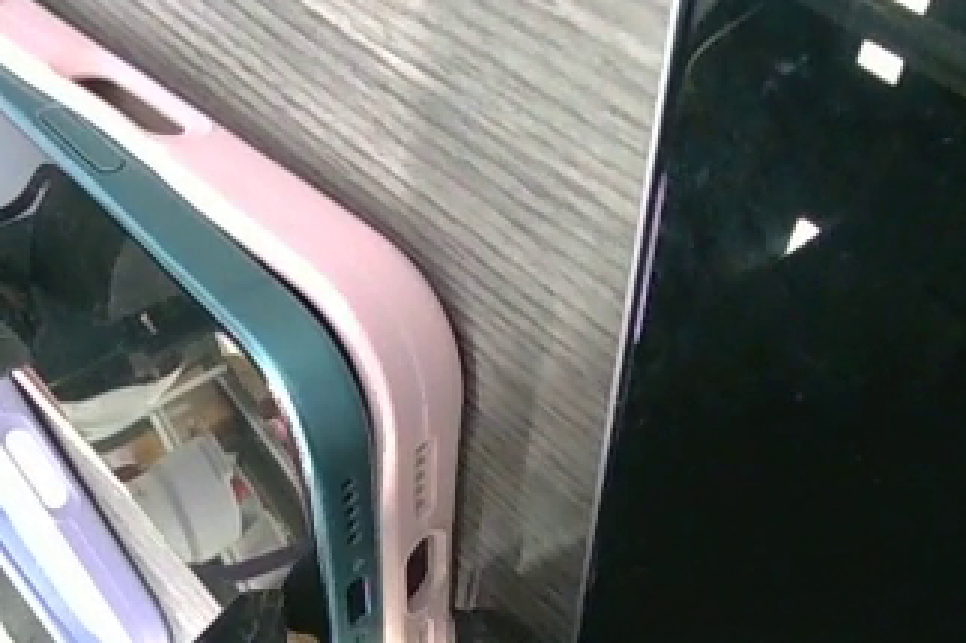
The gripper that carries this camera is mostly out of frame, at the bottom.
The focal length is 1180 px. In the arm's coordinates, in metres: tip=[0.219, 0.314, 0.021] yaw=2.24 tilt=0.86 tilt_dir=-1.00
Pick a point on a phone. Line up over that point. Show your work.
Phone: at (198, 375)
Going straight down, the gripper lands at: (365, 627)
Error right in the image ~ -0.023 m
Error up in the image ~ 0.030 m
Image right, in the arm's axes = (cos(yaw), sin(yaw)) = (cos(2.24), sin(2.24)) = (-0.620, 0.784)
Image up, in the arm's axes = (-sin(yaw), cos(yaw)) = (-0.784, -0.620)
Move = error right * image right + error up * image up = -0.023 * (-0.620, 0.784) + 0.030 * (-0.784, -0.620) = (-0.009, -0.037) m
Goal = tip + move = (0.219, 0.314) + (-0.009, -0.037) = (0.210, 0.277) m
Distance to move = sqrt((-0.009)**2 + (-0.037)**2) = 0.038 m
Lined up before the move (within 0.02 m)? 0.038 >= 0.02, so no
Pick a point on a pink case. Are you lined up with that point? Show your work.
Pink case: at (339, 264)
Going straight down, the gripper lands at: (365, 627)
Error right in the image ~ -0.005 m
Error up in the image ~ 0.053 m
Image right, in the arm's axes = (cos(yaw), sin(yaw)) = (cos(2.24), sin(2.24)) = (-0.620, 0.784)
Image up, in the arm's axes = (-sin(yaw), cos(yaw)) = (-0.784, -0.620)
Move = error right * image right + error up * image up = -0.005 * (-0.620, 0.784) + 0.053 * (-0.784, -0.620) = (-0.038, -0.037) m
Goal = tip + move = (0.219, 0.314) + (-0.038, -0.037) = (0.181, 0.277) m
Distance to move = sqrt((-0.038)**2 + (-0.037)**2) = 0.053 m
Lined up (within 0.02 m)? 0.053 >= 0.02, so no
